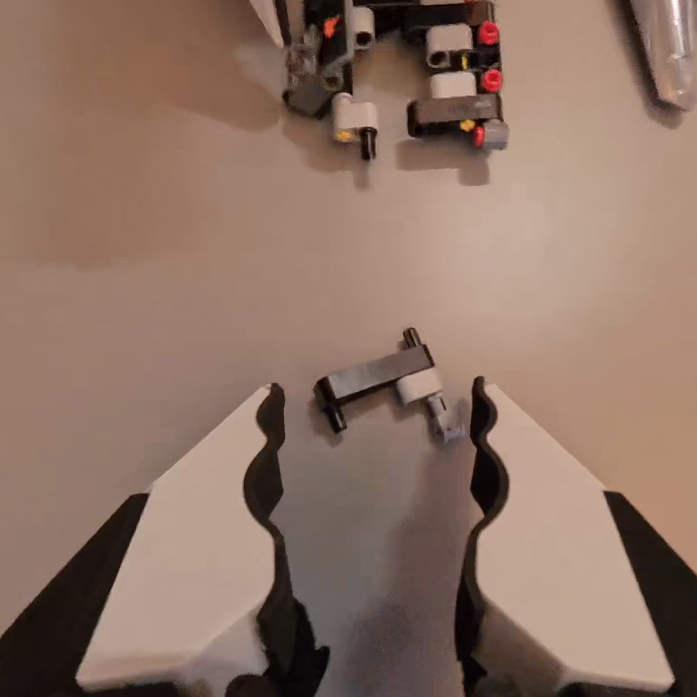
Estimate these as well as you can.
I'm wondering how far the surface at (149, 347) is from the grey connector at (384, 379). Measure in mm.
82 mm
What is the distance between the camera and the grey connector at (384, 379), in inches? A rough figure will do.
6 in
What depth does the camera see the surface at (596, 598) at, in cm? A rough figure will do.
6 cm
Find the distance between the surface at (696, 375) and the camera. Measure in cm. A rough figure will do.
16 cm
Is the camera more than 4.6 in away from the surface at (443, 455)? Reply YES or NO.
YES
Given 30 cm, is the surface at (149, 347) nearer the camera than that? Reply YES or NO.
YES
